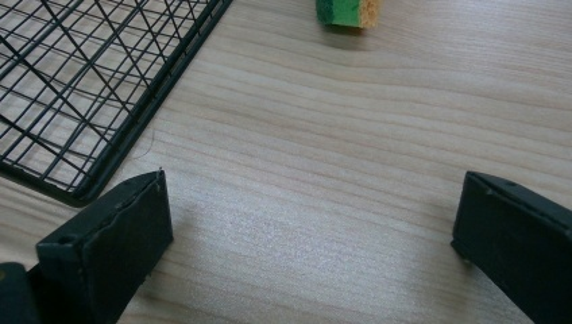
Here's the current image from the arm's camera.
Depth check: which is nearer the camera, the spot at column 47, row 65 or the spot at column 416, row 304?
the spot at column 416, row 304

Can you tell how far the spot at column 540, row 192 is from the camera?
10.0 cm

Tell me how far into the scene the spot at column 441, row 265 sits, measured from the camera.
9.0 cm

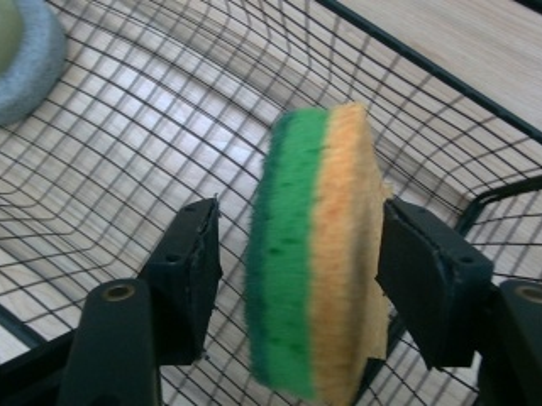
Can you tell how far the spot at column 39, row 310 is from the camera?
18.8 cm

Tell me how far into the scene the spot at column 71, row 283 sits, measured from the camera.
18.7 cm

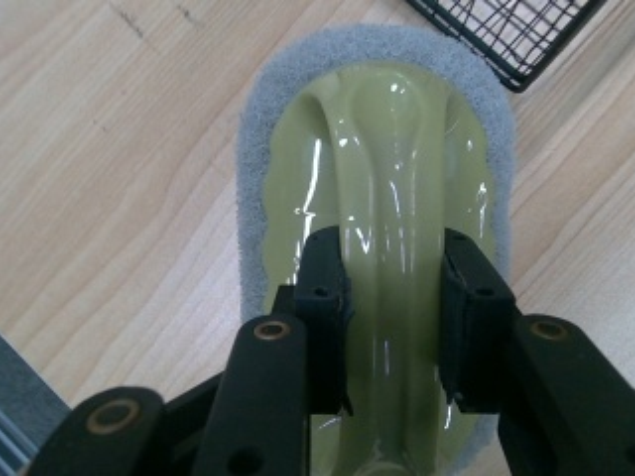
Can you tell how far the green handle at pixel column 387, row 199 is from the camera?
8.9 cm

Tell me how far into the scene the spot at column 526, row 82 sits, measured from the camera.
14.2 cm

